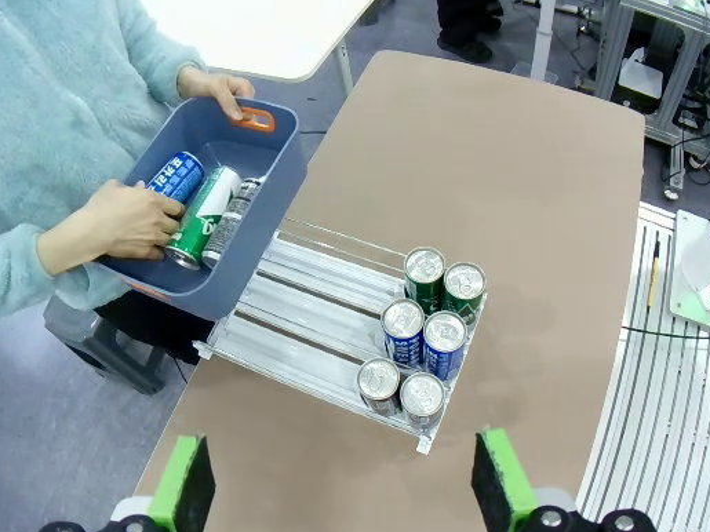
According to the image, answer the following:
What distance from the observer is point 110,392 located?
1679mm

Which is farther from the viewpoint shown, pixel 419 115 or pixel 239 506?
pixel 419 115

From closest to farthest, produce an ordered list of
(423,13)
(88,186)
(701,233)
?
(88,186)
(701,233)
(423,13)

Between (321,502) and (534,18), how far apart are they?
8.950 feet

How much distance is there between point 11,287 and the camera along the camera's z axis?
481mm

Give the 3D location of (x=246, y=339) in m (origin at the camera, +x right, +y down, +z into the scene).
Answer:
(-0.167, 0.113, 0.746)

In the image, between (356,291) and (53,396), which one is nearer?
(356,291)

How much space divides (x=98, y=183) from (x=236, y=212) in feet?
0.673

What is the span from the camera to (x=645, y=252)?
89.0 cm

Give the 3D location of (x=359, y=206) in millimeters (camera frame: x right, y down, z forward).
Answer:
(7, -102, 843)

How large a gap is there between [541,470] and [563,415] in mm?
85

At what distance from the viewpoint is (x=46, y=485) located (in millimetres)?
1508

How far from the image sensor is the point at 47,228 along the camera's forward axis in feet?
1.901

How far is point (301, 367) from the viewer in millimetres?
714

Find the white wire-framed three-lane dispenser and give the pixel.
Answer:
(308,305)

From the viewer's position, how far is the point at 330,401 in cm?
68.7

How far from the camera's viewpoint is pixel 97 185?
60.3 centimetres

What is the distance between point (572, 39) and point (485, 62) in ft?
1.944
